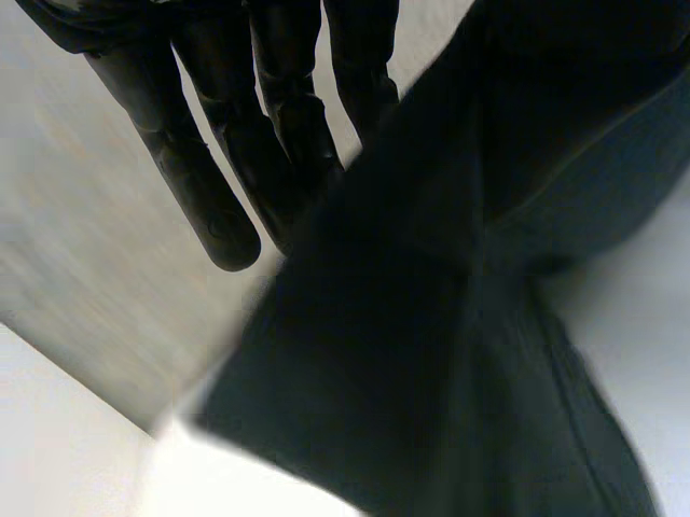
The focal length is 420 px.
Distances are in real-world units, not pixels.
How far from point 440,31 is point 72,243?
2.412 ft

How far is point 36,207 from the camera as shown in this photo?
630 mm

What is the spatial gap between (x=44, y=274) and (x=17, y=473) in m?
0.283

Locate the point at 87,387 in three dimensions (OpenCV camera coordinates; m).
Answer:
(-0.445, 0.216, 0.724)

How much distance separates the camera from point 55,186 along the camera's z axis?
2.074ft

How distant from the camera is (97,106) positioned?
2.047 ft

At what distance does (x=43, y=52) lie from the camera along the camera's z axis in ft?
1.920

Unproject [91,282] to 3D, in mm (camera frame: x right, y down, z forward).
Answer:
(-415, 34, 685)

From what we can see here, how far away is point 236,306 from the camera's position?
0.784 meters

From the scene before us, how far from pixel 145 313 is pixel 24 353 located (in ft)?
0.606

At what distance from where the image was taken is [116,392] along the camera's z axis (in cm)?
74.3

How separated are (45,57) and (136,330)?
43.4 cm

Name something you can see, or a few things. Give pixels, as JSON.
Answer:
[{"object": "shorts", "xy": [430, 324]}]

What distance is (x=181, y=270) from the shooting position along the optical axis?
2.402 ft

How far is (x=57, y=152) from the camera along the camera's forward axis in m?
0.622
